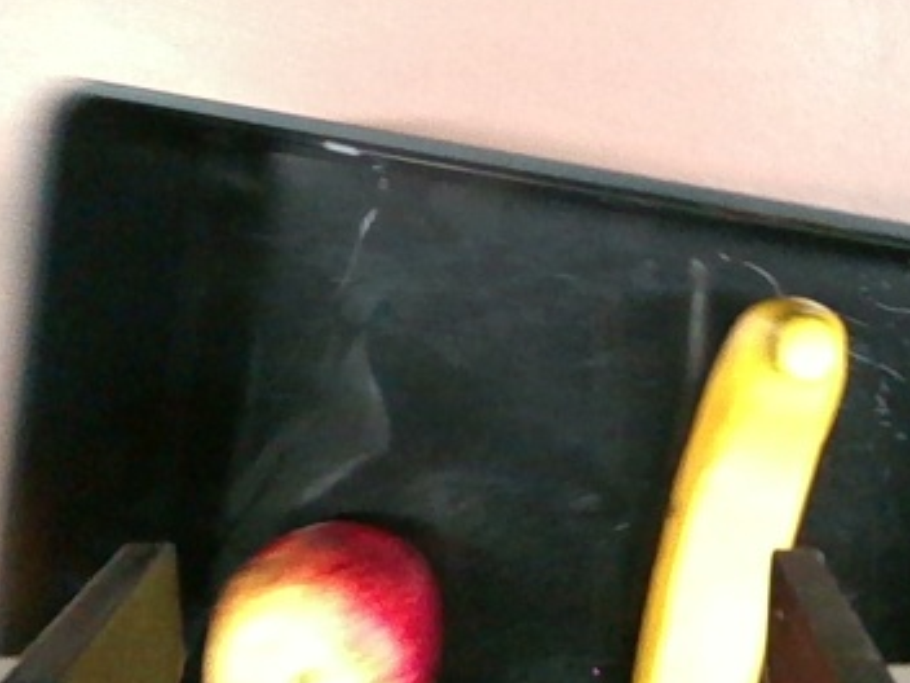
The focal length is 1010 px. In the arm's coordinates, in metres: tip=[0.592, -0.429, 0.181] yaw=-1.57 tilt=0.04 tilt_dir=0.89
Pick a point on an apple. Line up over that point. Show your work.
Apple: at (324, 637)
Spot straight below the gripper: (524, 372)
Error right in the picture ≈ -0.056 m
Error up in the picture ≈ -0.064 m
Picture right, in the arm's axes = (cos(yaw), sin(yaw)) = (cos(-1.57), sin(-1.57)) = (0.001, -1.000)
Picture up, in the arm's axes = (-sin(yaw), cos(yaw)) = (1.000, 0.001)
Move = error right * picture right + error up * picture up = -0.056 * (0.001, -1.000) + (-0.064) * (1.000, 0.001) = (-0.064, 0.056) m
Goal = tip + move = (0.592, -0.429) + (-0.064, 0.056) = (0.528, -0.373) m
Length of the move = sqrt((-0.064)^2 + 0.056^2) = 0.085 m
Lined up before moving (within 0.02 m)? 0.085 >= 0.02, so no
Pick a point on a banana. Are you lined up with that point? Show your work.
Banana: at (771, 394)
Spot straight below the gripper: (524, 372)
Error right in the picture ≈ 0.075 m
Error up in the picture ≈ 0.003 m
Picture right, in the arm's axes = (cos(yaw), sin(yaw)) = (cos(-1.57), sin(-1.57)) = (0.001, -1.000)
Picture up, in the arm's axes = (-sin(yaw), cos(yaw)) = (1.000, 0.001)
Move = error right * picture right + error up * picture up = 0.075 * (0.001, -1.000) + 0.003 * (1.000, 0.001) = (0.003, -0.075) m
Goal = tip + move = (0.592, -0.429) + (0.003, -0.075) = (0.595, -0.504) m
Length of the move = sqrt(0.003^2 + (-0.075)^2) = 0.075 m
Lined up (within 0.02 m)? 0.075 >= 0.02, so no
